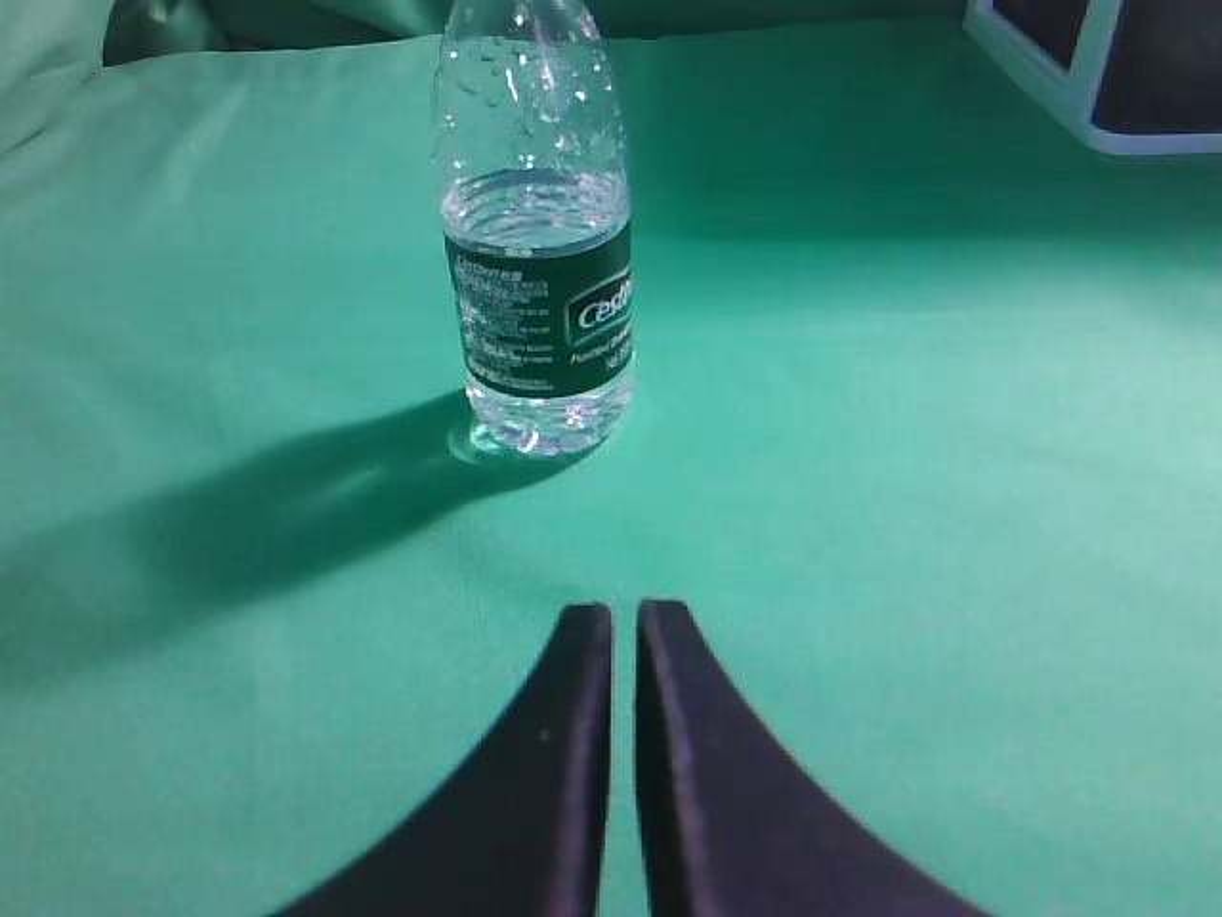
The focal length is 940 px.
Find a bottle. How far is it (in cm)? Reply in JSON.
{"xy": [527, 123], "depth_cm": 26.3}
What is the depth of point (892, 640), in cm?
27.3
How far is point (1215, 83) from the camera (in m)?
0.496
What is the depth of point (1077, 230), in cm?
45.2
